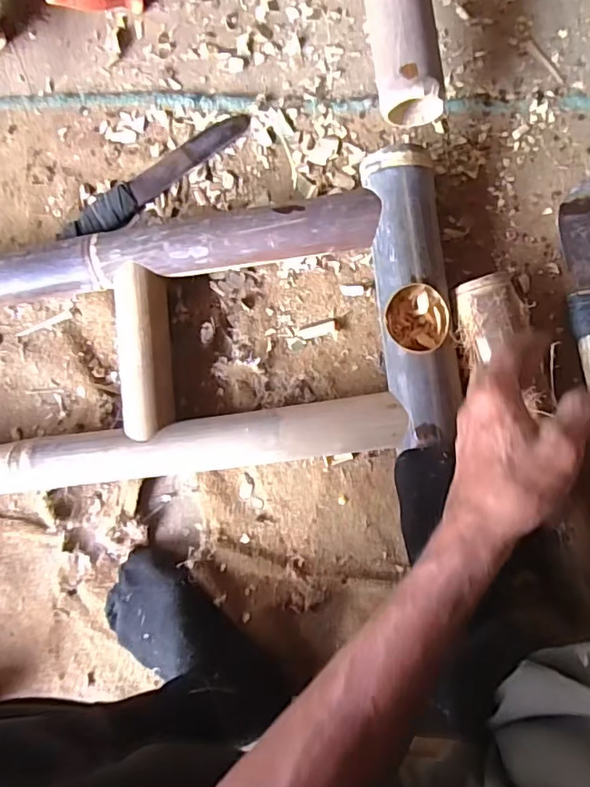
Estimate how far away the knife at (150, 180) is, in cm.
62.9
